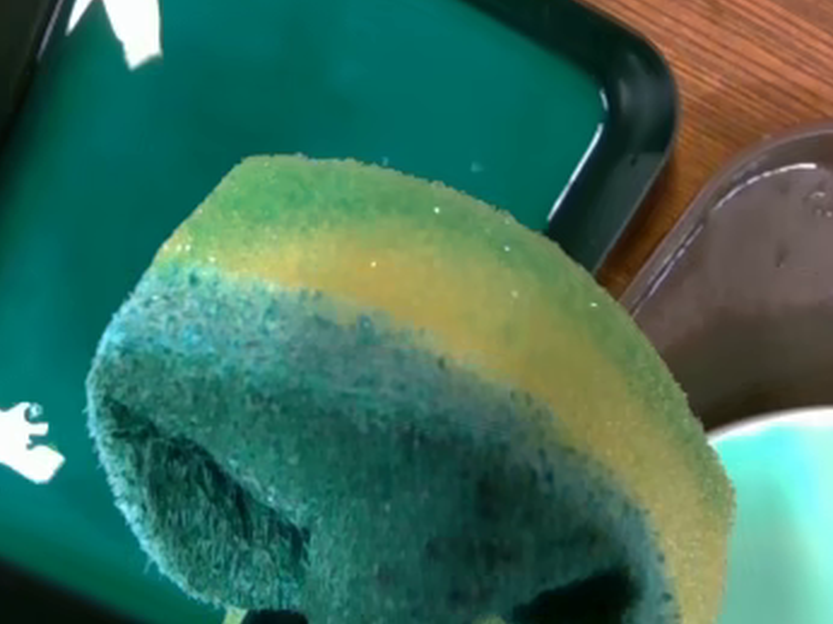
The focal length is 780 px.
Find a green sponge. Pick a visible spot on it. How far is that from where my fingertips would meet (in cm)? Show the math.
Where the fingertips would meet: pixel (350, 594), depth ≈ 9.5 cm
Green sponge: pixel (408, 456), depth ≈ 6.9 cm
Ahead = object depth - fingertip depth = 6.9 - 9.5 = -2.6 cm
Right of the fingertips ≈ 0.5 cm
Down from the fingertips ≈ -2.1 cm
Distance = √(ahead² + right² + down²) = √((-2.6)² + 0.5² + (-2.1)²) = 3.4 cm
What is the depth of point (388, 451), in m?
0.070
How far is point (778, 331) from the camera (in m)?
0.267
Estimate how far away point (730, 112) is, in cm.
25.1
